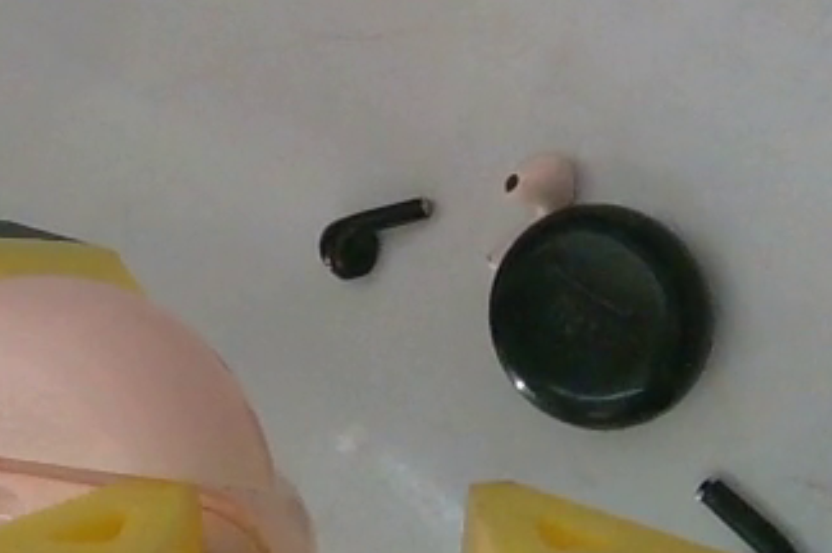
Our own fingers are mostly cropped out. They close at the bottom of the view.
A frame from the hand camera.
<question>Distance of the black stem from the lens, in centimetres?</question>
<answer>20.7cm.</answer>
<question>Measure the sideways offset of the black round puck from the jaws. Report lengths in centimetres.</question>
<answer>5.8cm right.</answer>
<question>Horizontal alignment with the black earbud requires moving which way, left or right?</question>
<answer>Right.</answer>
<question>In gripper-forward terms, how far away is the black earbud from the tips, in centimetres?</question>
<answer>16.4cm.</answer>
